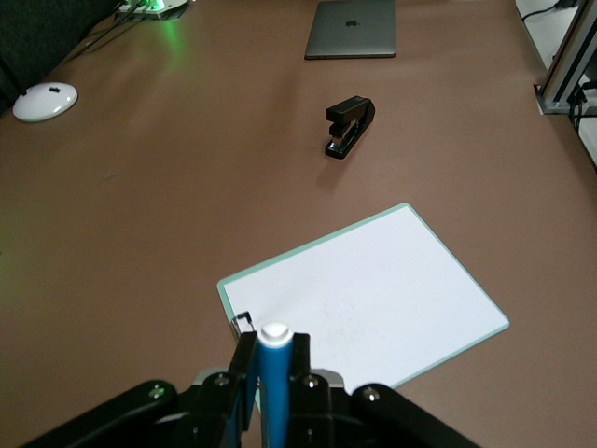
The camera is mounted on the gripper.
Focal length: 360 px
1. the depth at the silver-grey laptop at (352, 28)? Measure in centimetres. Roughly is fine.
I'd estimate 91 cm.
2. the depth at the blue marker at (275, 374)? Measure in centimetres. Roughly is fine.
I'd estimate 16 cm.
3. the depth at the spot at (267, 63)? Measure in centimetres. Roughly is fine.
I'd estimate 86 cm.
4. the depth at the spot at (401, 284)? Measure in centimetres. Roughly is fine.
I'd estimate 47 cm.
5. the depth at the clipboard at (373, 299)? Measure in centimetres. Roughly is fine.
I'd estimate 46 cm.
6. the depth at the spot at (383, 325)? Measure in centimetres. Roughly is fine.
I'd estimate 44 cm.
